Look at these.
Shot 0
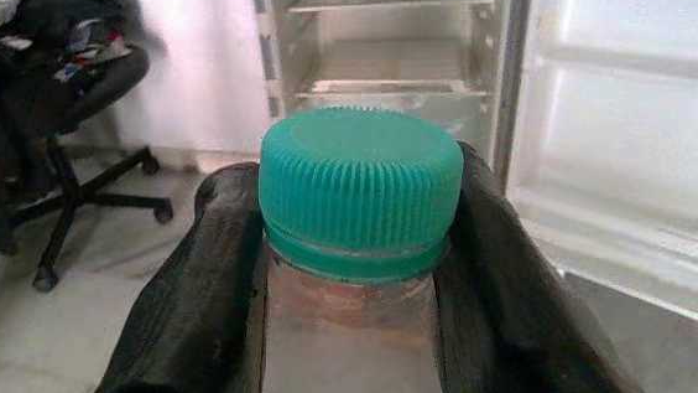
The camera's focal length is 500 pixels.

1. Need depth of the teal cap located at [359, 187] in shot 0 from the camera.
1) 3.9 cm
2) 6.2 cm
2)
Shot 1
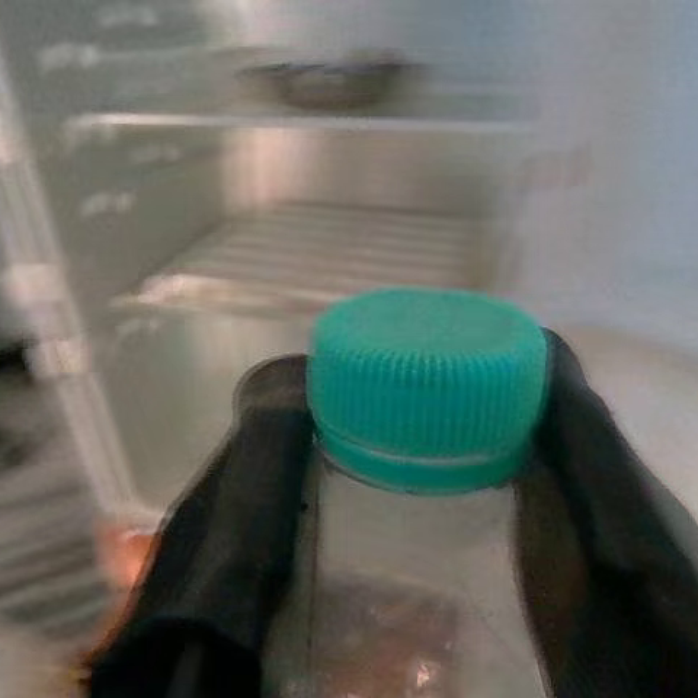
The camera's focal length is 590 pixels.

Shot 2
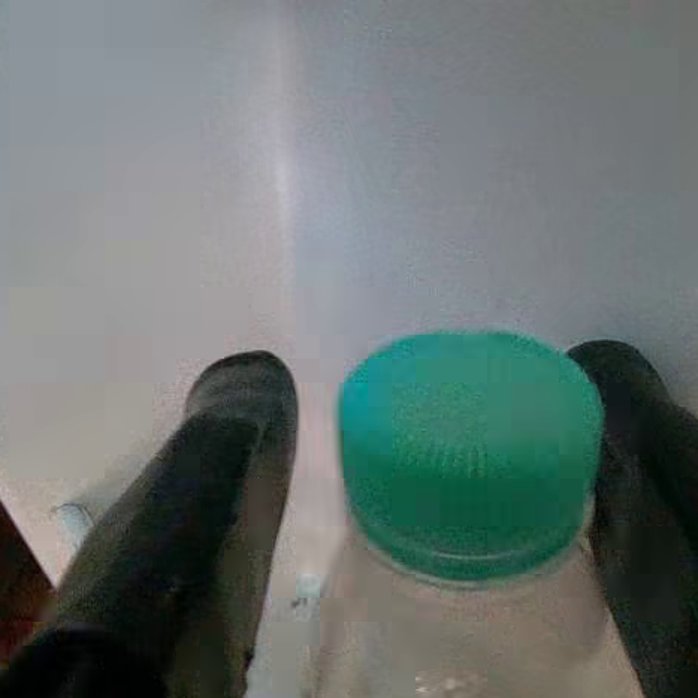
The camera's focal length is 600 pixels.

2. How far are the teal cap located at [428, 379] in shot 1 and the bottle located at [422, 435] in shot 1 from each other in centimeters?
0.7 cm
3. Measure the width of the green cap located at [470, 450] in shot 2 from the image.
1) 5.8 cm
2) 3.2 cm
2)
